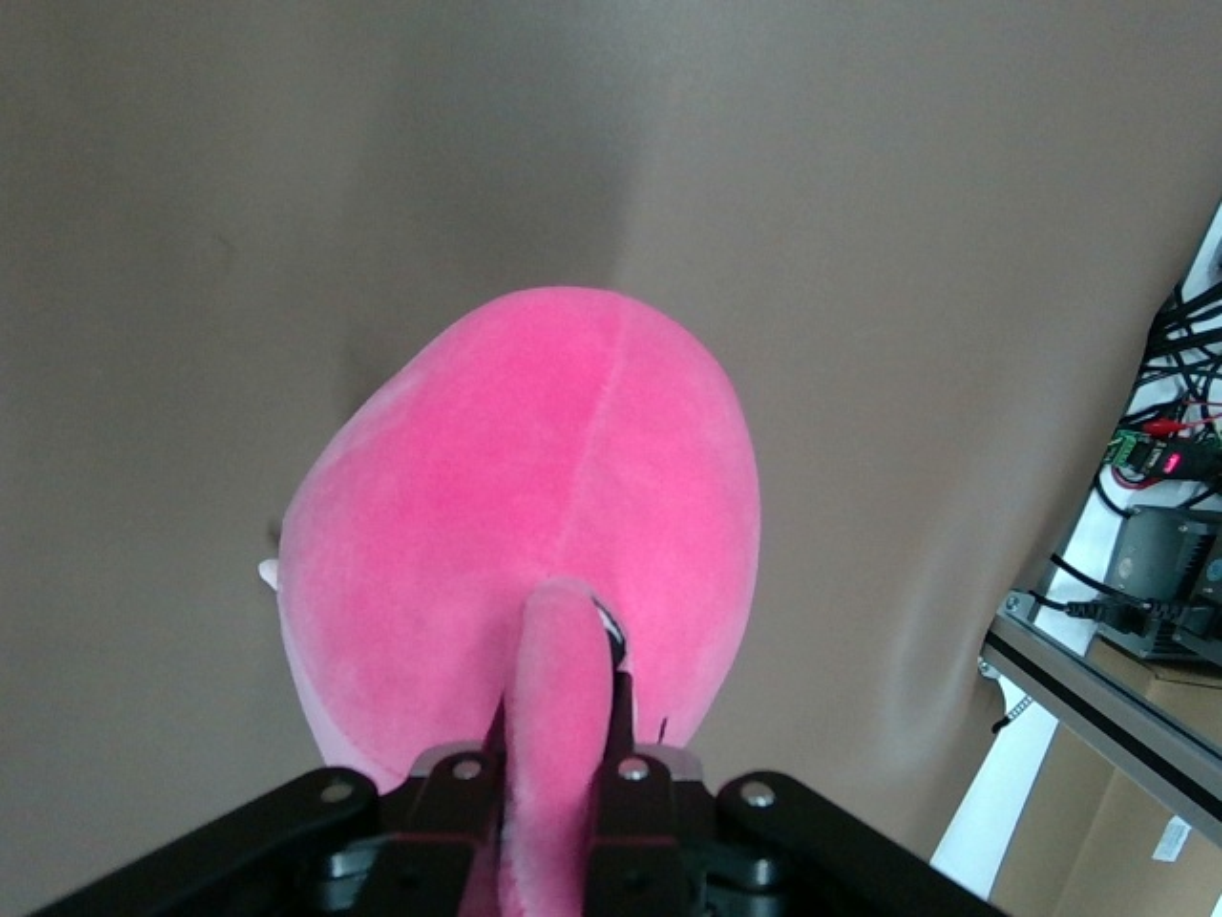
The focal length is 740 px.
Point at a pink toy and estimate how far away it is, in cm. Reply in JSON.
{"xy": [554, 459], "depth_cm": 19.6}
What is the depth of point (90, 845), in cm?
56.5
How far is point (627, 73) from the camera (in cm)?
48.2
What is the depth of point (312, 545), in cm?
19.8
